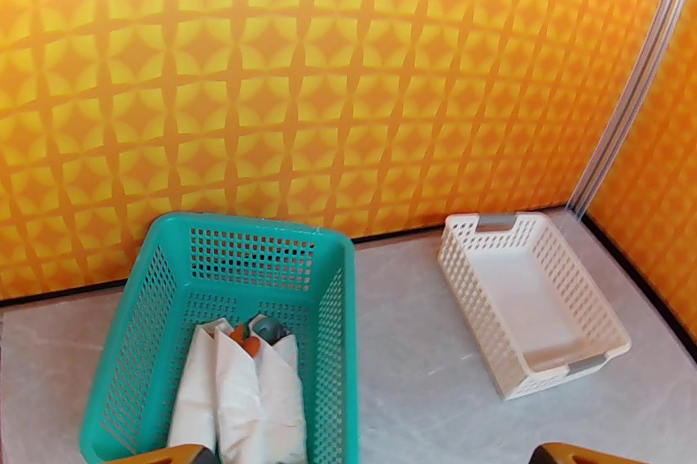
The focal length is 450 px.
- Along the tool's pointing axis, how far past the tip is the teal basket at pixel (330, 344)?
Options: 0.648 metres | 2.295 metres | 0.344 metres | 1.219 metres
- 0.344 metres
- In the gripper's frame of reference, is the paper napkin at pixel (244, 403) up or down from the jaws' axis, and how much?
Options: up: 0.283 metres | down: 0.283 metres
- down: 0.283 metres
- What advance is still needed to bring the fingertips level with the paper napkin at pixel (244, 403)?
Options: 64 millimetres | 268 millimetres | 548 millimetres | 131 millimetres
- 268 millimetres
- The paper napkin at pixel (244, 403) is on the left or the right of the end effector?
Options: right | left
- left
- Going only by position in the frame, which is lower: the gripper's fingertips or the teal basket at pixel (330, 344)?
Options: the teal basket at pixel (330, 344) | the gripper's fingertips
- the gripper's fingertips
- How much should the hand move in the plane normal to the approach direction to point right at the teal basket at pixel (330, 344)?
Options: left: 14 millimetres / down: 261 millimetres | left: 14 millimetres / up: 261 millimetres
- left: 14 millimetres / down: 261 millimetres
